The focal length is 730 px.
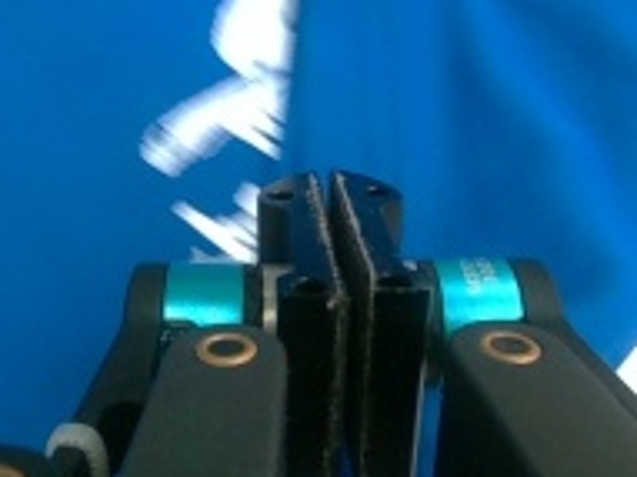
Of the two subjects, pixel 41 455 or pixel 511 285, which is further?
pixel 511 285

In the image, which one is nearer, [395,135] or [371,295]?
[371,295]

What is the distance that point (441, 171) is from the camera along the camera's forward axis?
0.170 m

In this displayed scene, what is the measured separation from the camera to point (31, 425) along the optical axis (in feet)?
0.427

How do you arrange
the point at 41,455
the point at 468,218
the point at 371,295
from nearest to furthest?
the point at 41,455 → the point at 371,295 → the point at 468,218

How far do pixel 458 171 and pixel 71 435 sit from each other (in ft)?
0.405

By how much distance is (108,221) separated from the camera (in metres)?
0.156

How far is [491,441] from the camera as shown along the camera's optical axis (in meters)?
0.065

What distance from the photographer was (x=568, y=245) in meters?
0.169

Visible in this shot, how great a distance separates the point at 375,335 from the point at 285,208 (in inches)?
1.21

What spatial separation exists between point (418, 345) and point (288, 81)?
4.12 inches

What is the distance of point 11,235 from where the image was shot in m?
0.151

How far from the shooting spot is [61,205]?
15.6 centimetres

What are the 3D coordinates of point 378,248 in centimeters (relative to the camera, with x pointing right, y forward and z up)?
(0.8, 9.5, -0.1)

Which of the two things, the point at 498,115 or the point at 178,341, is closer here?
the point at 178,341

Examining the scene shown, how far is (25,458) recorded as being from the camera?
0.191 ft

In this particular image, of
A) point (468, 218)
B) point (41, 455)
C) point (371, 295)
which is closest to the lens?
point (41, 455)

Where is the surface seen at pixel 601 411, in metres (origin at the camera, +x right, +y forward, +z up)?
(0.025, 0.066, -0.015)

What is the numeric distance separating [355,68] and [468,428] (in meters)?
0.119

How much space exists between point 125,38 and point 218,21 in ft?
0.078

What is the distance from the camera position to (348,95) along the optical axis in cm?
17.2

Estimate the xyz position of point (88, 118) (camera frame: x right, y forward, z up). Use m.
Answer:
(-0.054, 0.164, 0.028)
